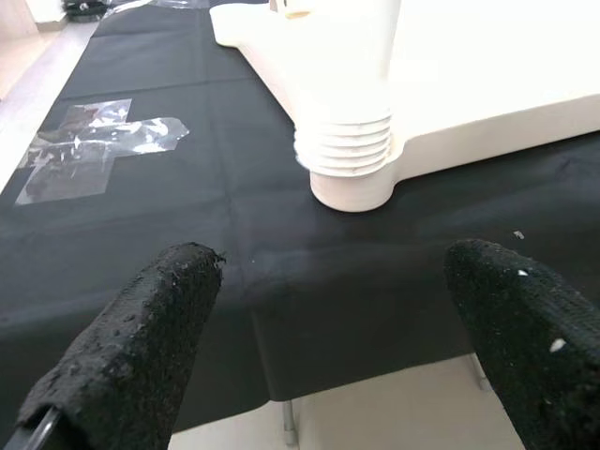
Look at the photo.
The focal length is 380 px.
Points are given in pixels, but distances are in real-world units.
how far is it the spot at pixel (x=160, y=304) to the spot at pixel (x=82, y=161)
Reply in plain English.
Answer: Roughly 10.4 inches.
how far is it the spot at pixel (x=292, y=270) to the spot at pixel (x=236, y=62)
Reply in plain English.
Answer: Roughly 12.3 inches.
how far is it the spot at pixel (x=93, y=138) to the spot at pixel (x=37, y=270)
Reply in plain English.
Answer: Roughly 5.6 inches.
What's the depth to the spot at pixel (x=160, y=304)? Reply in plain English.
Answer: 2.7 inches.
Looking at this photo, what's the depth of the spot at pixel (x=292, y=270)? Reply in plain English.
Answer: The spot at pixel (x=292, y=270) sits about 8.0 inches away.
